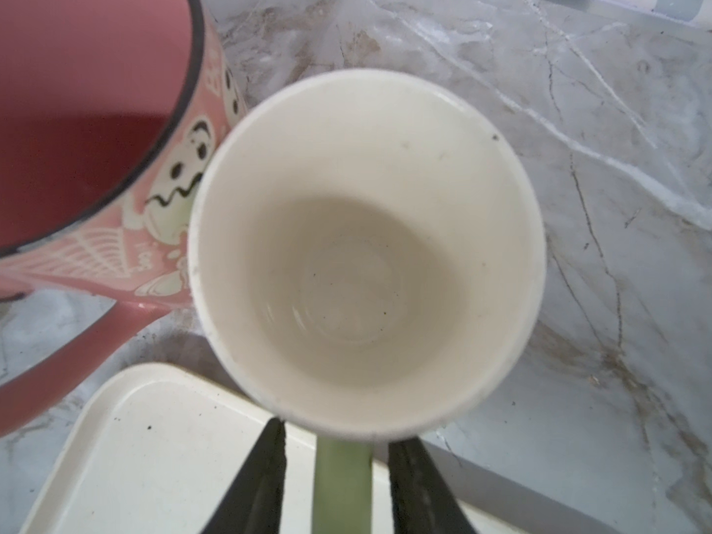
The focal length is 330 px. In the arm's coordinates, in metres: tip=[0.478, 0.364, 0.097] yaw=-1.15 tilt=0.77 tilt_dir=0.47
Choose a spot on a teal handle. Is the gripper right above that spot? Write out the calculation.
Teal handle: at (342, 458)
Spot straight below the gripper: (333, 434)
Error right in the picture ≈ 0.003 m
Error up in the picture ≈ -0.001 m
Picture right, in the arm's axes = (cos(yaw), sin(yaw)) = (cos(-1.15), sin(-1.15)) = (0.408, -0.913)
Picture up, in the arm's axes = (-sin(yaw), cos(yaw)) = (0.913, 0.408)
Move = error right × picture right + error up × picture up = 0.003 × (0.408, -0.913) + (-0.001) × (0.913, 0.408) = (0.000, -0.003) m
New position = tip + move = (0.478, 0.364) + (0.000, -0.003) = (0.478, 0.361) m
Length of the move = √(0.000² + (-0.003)²) = 0.003 m
Lined up (within 0.02 m)? 0.003 < 0.02, so yes
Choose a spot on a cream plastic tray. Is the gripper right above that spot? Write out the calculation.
Cream plastic tray: at (165, 433)
Spot straight below the gripper: (333, 434)
Error right in the picture ≈ -0.085 m
Error up in the picture ≈ -0.013 m
Picture right, in the arm's axes = (cos(yaw), sin(yaw)) = (cos(-1.15), sin(-1.15)) = (0.408, -0.913)
Picture up, in the arm's axes = (-sin(yaw), cos(yaw)) = (0.913, 0.408)
Move = error right × picture right + error up × picture up = -0.085 × (0.408, -0.913) + (-0.013) × (0.913, 0.408) = (-0.047, 0.072) m
New position = tip + move = (0.478, 0.364) + (-0.047, 0.072) = (0.431, 0.436) m
Length of the move = √((-0.047)² + 0.072²) = 0.086 m
Lined up (within 0.02 m)? 0.086 ≥ 0.02, so no
